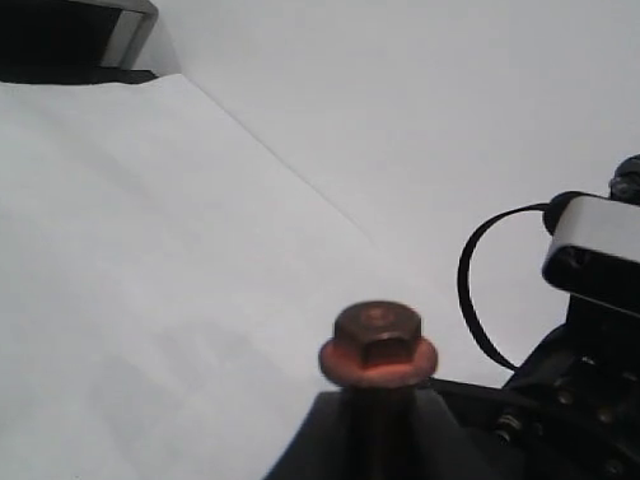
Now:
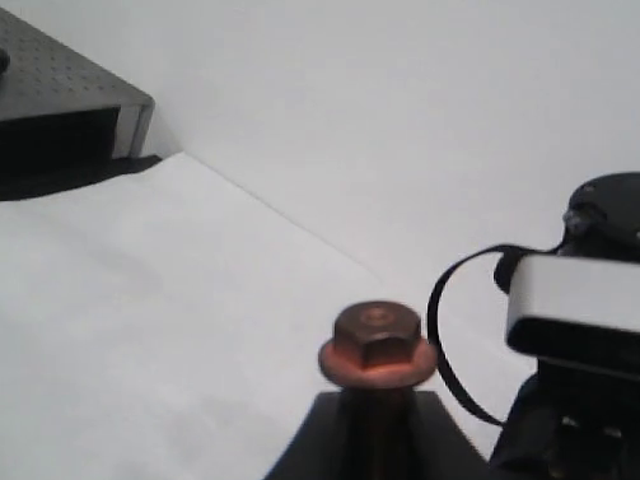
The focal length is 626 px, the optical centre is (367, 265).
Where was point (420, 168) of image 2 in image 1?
[437, 130]
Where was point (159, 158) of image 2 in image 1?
[154, 75]
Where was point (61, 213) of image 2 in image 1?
[54, 107]
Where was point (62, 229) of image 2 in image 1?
[55, 125]
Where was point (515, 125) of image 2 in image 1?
[544, 100]
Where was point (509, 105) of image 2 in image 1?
[542, 77]
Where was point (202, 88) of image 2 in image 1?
[215, 7]
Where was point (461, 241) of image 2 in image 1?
[465, 212]
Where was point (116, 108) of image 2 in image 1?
[118, 10]
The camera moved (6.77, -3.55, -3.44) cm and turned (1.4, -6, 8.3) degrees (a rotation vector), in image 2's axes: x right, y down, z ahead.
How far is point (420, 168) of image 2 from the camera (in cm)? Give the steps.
Same point in image 1: (437, 130)
Lens distortion: small
Corrected for the turn = (437, 130) rotated by (-1.4, 6, -8.3) degrees = (484, 130)
Disparity in x = 484 − 420 = 64 px
Pixels from centre = 484 − 367 = 117 px
Depth = (focal length × move right − pixels from centre × move ahead) / disparity = (626 × 6.77 − 117 × (-3.44)) / 64 = (4238.02 − (-402.48)) / 64 = 4640.5 / 64 = 72.5 cm
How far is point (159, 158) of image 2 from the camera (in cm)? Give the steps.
Same point in image 1: (154, 75)
Lens distortion: small
Corrected for the turn = (154, 75) rotated by (-1.4, 6, -8.3) degrees = (203, 124)
Disparity in x = 203 − 159 = 44 px
Pixels from centre = 203 − 367 = -164 px
Depth = (focal length × move right − pixels from centre × move ahead) / disparity = (626 × 6.77 − (-164) × (-3.44)) / 44 = (4238.02 − 564.16) / 44 = 3673.86 / 44 = 83.5 cm
